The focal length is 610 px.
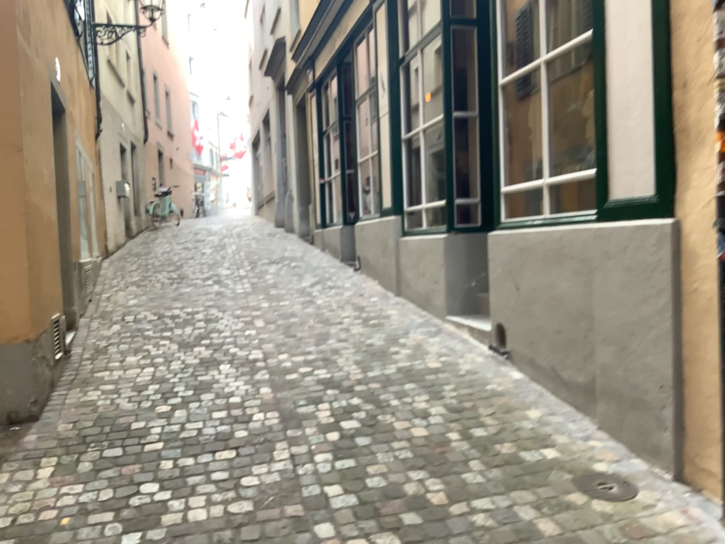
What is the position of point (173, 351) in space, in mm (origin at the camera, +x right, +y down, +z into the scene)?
(-1392, 599, 4621)

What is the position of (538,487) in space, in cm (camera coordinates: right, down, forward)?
(78, 93, 263)

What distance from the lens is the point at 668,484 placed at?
8.69ft

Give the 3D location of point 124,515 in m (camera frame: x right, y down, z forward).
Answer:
(-0.94, 0.99, 2.49)

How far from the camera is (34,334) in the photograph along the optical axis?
12.5 ft

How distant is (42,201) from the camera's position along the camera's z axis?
3875mm

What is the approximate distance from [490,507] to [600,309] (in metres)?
1.24

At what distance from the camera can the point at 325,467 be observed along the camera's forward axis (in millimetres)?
2844

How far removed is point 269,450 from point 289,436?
0.17 meters

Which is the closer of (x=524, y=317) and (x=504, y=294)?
(x=524, y=317)

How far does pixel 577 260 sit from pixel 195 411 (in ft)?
7.58

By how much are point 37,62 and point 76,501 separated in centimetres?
265

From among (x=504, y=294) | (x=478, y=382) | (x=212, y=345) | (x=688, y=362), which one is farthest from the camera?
(x=212, y=345)

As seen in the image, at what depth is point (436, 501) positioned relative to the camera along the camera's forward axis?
2.54 m

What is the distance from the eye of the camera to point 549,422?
3281 millimetres

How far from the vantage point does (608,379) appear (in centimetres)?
309

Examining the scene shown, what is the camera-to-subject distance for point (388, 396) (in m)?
3.66

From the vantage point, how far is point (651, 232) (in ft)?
9.01

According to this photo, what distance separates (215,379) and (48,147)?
1.85 m

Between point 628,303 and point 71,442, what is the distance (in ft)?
9.47

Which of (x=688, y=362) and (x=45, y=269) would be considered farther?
(x=45, y=269)

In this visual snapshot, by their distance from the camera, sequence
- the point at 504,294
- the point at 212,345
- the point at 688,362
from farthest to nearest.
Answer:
the point at 212,345 > the point at 504,294 > the point at 688,362
